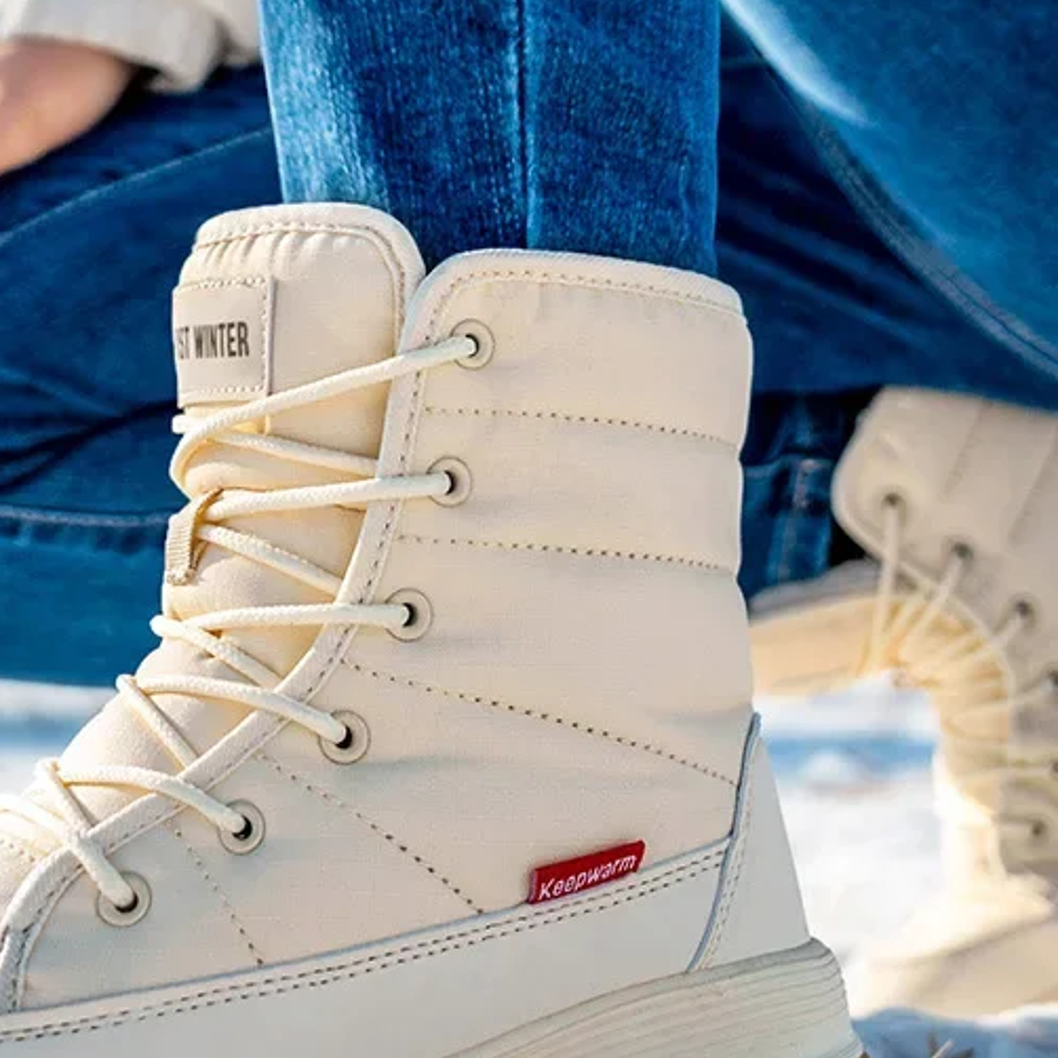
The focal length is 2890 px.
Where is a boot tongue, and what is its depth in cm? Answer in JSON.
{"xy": [243, 359], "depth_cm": 64.7}
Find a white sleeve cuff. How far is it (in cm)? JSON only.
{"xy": [83, 11], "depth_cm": 92.4}
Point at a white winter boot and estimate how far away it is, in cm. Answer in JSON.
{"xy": [310, 850], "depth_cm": 62.7}
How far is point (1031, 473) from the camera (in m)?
0.891
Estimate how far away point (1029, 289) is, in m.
0.840
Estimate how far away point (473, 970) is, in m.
0.631
